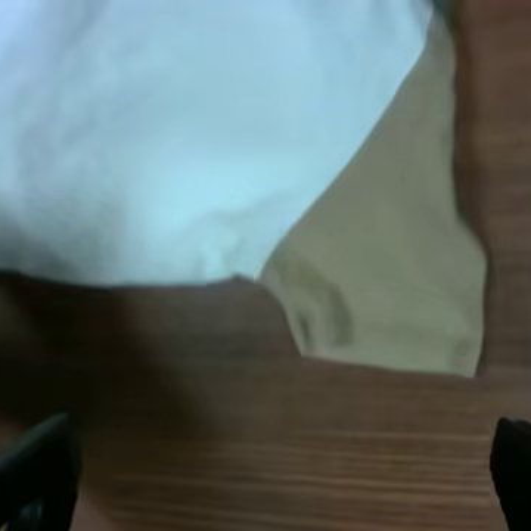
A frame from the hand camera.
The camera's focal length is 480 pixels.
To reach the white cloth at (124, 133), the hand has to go left.
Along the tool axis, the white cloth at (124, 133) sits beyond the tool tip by sixteen centimetres.
